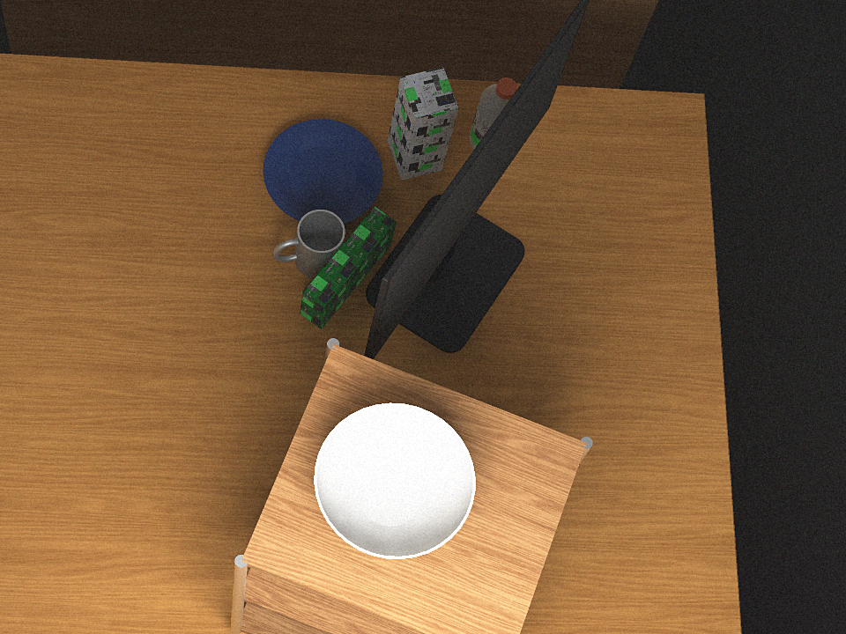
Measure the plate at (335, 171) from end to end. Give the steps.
True size: about 18.1 cm
Opposite edges: (263, 167), (382, 174)
Size in pixels = sqrt((382 - 263)^2 + (174 - 167)^2) = 119 px
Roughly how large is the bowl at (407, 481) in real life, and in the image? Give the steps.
True size: about 18.8 cm
Opposite edges: (314, 481), (474, 481)
Size in pixels = 474 - 314 = 160 px
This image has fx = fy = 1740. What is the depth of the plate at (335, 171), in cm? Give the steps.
Distance = focal length * true size / size in pixels = 1740 * 18.1 / 119 = 264.7 cm
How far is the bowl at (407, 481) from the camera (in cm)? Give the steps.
Distance = focal length * true size / size in pixels = 1740 * 18.8 / 160 = 204.4 cm
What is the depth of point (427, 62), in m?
3.39
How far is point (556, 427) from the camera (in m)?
2.56
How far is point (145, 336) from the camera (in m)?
2.54
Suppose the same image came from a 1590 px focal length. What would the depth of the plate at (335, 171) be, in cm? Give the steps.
Distance = focal length * true size / size in pixels = 1590 * 18.1 / 119 = 241.8 cm
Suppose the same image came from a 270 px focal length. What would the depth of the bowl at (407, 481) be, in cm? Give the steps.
Distance = focal length * true size / size in pixels = 270 * 18.8 / 160 = 31.7 cm
